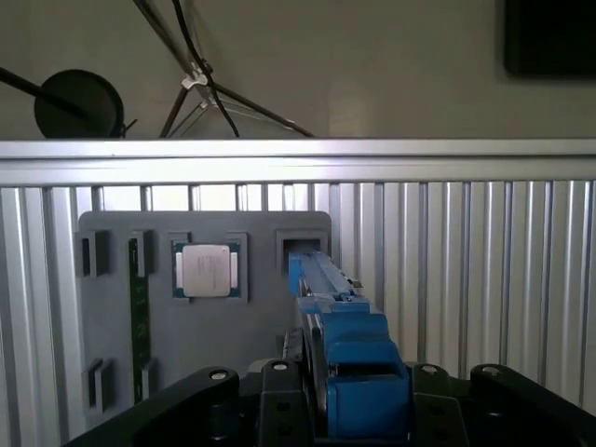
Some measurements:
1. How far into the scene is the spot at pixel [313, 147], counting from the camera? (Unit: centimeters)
32.7 cm or so.
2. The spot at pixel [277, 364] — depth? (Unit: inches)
I'd say 4.6 in.
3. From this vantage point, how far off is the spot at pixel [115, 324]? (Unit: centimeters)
About 30.1 cm from the camera.
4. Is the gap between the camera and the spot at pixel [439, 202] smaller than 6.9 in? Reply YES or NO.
NO.
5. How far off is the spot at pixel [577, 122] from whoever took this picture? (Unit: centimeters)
I'd estimate 123.7 cm.
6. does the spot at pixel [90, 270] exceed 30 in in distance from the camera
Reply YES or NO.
NO.
